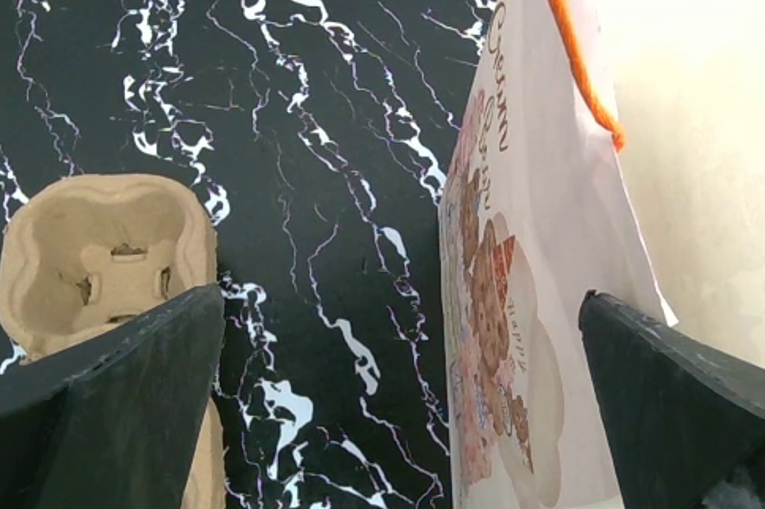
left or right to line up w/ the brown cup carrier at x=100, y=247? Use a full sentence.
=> Relative to the end effector, the brown cup carrier at x=100, y=247 falls on the left.
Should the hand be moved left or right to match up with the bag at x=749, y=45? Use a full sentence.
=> The bag at x=749, y=45 lies to the gripper's right.
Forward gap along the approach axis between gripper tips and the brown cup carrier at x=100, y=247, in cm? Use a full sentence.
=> In the pointing direction, the distance still to close between the jaws and the brown cup carrier at x=100, y=247 is 14.9 cm.
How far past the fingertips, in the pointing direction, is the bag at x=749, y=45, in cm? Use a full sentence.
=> In the pointing direction, the distance still to close between the jaws and the bag at x=749, y=45 is 14.9 cm.
